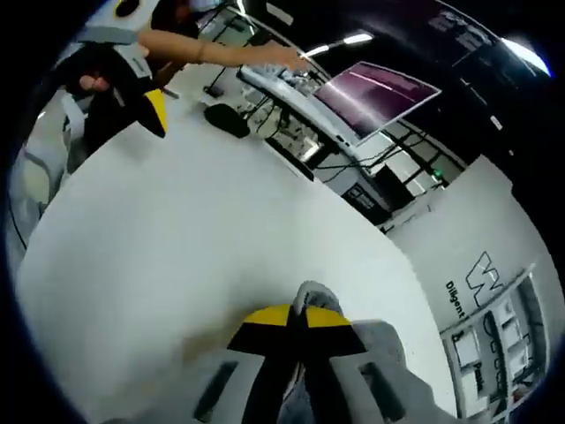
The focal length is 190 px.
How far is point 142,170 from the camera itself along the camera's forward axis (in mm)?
136

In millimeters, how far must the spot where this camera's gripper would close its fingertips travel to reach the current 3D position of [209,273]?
79

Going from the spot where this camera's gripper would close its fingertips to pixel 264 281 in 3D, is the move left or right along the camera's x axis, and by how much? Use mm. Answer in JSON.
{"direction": "left", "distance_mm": 38}

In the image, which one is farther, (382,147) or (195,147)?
(382,147)

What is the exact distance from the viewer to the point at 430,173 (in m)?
2.938

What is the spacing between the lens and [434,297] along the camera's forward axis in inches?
69.56

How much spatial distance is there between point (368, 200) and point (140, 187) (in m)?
2.395

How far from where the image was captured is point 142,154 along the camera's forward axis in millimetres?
144

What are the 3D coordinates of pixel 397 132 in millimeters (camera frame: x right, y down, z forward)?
(2752, -2251, 3921)

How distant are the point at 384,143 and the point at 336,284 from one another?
16.433ft

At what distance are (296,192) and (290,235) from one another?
12.6 centimetres

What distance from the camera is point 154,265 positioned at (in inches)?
4.16

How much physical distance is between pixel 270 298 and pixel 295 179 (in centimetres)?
27.8

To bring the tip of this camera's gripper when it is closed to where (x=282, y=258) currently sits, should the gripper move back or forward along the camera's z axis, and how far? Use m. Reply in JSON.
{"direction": "forward", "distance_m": 0.084}

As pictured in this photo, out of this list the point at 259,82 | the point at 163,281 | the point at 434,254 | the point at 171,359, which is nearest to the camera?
the point at 171,359

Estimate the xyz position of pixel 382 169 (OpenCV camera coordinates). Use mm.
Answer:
(1931, -1070, 3544)

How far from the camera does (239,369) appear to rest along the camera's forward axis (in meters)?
0.051

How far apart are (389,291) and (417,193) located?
3545mm

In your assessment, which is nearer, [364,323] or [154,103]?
[154,103]

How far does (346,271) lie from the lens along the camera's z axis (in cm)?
30.0

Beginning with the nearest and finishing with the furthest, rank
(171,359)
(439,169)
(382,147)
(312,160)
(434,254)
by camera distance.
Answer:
(171,359) → (312,160) → (434,254) → (439,169) → (382,147)

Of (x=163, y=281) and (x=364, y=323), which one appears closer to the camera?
(x=163, y=281)

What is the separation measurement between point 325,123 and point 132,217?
12.18 inches

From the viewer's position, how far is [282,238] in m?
0.236

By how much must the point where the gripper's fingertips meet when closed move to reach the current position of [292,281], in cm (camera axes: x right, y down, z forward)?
(-1.0, 1.3, 7.2)

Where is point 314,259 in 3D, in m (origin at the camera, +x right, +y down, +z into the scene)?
(0.032, 0.056, 0.258)

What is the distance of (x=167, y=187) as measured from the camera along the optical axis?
151 mm
